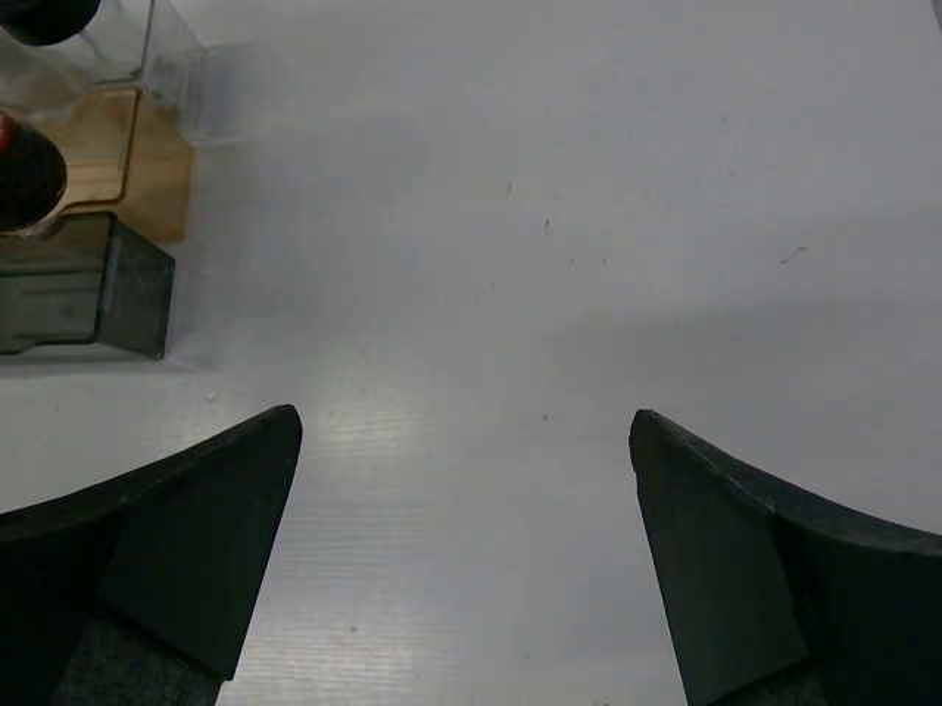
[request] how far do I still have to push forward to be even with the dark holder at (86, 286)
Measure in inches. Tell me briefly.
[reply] Something like 7.9 inches.
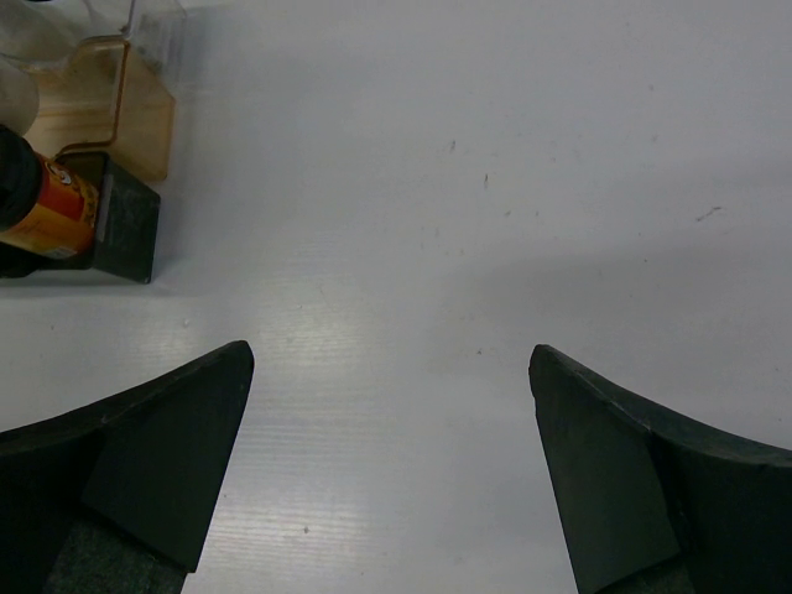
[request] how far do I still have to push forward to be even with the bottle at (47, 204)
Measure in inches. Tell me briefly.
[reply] Something like 5.3 inches.
